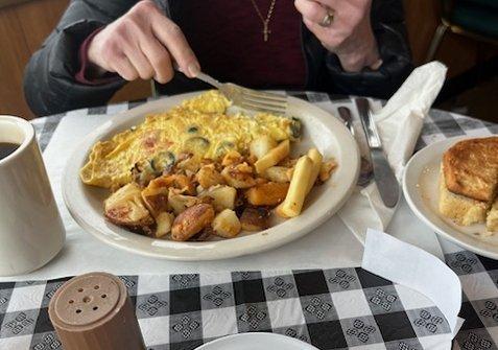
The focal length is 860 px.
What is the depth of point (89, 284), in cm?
65.3
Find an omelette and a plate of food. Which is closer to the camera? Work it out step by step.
Omelette: pixel (181, 138), depth ≈ 93.5 cm
Plate of food: pixel (209, 177), depth ≈ 84.3 cm
Comparison: 84.3 < 93.5
Closer to the camera: plate of food
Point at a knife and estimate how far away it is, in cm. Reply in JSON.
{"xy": [378, 157], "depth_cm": 90.1}
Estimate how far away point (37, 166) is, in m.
0.772
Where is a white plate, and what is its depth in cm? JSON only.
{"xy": [228, 248], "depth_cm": 77.6}
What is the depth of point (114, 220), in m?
0.815
